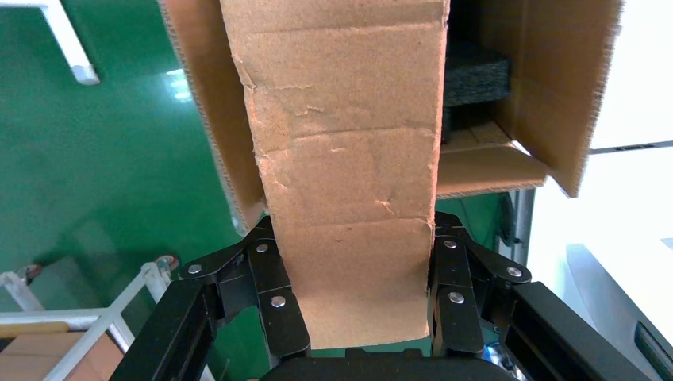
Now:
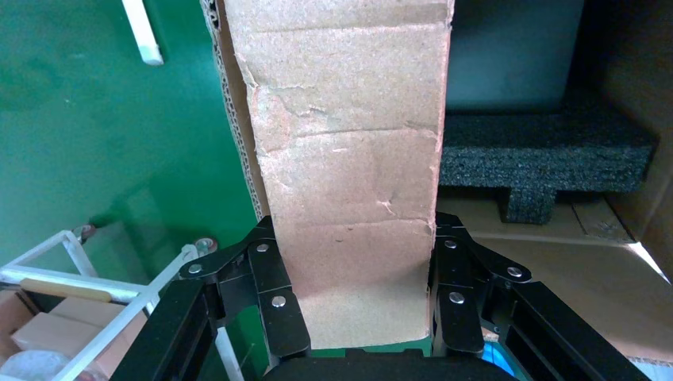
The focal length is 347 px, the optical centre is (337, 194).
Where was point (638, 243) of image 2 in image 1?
[514, 140]
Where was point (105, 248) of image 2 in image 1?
[54, 285]
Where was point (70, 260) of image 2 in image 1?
[14, 303]
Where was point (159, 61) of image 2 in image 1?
[94, 80]
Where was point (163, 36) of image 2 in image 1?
[96, 54]
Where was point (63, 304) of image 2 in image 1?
[14, 343]
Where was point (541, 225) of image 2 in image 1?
[446, 144]
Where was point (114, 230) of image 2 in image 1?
[62, 265]
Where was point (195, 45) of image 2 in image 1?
[132, 60]
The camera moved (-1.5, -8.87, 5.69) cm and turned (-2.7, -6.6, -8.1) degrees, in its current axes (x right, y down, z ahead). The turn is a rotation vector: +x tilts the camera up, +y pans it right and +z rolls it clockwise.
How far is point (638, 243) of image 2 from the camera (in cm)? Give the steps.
In image 1: (514, 140)
Lens distortion: small
Corrected for the turn = (514, 140) rotated by (2.7, 6.6, 8.1) degrees = (577, 149)
Shift in y = 149 - 243 = -94 px
Pixels from centre = 149 - 194 = -45 px
Depth = (focal length · move down - pixels from centre · move ahead) / shift = (347 · (-8.87) - (-45) · 5.69) / (-94) = (-3077.89 - (-256.05)) / (-94) = -2821.84 / (-94) = 30.0 cm
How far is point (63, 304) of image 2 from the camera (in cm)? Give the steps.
In image 1: (14, 343)
Lens distortion: small
Corrected for the turn = (14, 343) rotated by (2.7, 6.6, 8.1) degrees = (71, 272)
Shift in y = 272 - 304 = -32 px
Pixels from centre = 272 - 194 = 78 px
Depth = (focal length · move down - pixels from centre · move ahead) / shift = (347 · (-8.87) - 78 · 5.69) / (-32) = (-3077.89 - 443.82) / (-32) = -3521.71 / (-32) = 110.1 cm
